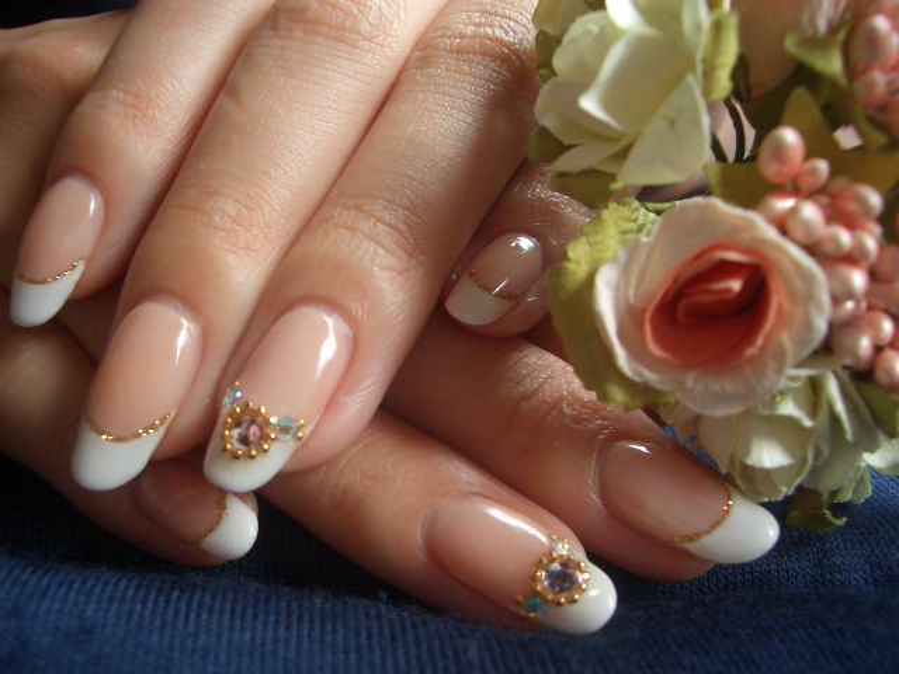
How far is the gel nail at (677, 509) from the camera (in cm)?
11.2
